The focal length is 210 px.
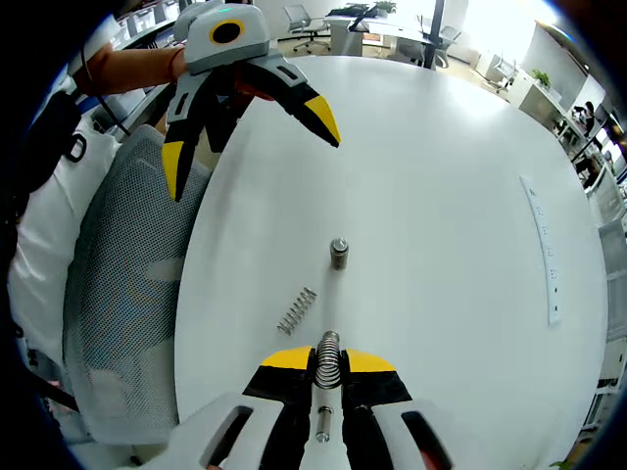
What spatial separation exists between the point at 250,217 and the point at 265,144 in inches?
5.26

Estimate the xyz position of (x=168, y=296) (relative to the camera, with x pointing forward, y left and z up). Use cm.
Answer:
(22.9, 21.6, -6.4)

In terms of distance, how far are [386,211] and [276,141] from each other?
0.658ft

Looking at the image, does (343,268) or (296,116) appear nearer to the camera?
(296,116)

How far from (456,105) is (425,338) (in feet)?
1.658

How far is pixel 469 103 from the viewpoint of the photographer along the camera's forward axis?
336 millimetres

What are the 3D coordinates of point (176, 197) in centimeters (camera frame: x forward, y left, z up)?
(12.3, 10.8, 4.0)

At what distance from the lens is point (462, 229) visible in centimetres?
22.8

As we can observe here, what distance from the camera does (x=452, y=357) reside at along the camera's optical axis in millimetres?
181

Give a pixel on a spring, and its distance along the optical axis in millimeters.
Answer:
(329, 360), 97 millimeters

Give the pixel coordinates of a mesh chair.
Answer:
(127, 293)

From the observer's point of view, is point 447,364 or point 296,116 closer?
point 296,116

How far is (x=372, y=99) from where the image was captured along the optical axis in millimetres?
322

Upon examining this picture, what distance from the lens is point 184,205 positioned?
0.251 meters

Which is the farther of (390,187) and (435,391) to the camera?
(390,187)

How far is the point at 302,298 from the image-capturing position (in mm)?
212

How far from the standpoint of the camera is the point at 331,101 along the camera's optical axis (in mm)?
322

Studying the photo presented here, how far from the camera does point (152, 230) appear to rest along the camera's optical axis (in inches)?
8.33

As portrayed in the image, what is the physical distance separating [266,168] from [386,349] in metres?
0.273
